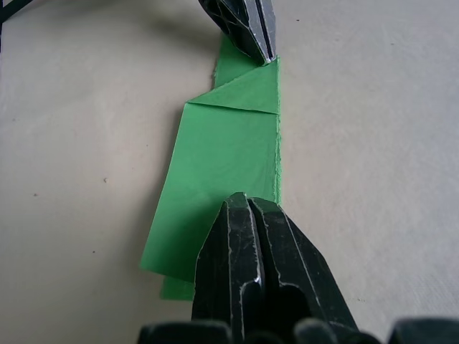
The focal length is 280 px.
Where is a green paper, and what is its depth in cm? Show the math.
Pixel: (226, 154)
Edge pixels: (171, 161), (279, 192)
Size in the image = sqrt((279 - 171)^2 + (192 - 161)^2) = 112 px
Physical size: about 4.5 cm
Distance from the camera = focal length * physical size / size in the image = 280 * 4.5 / 112 = 11.2 cm
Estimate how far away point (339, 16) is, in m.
0.155
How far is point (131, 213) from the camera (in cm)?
11.0
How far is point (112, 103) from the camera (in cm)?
13.7
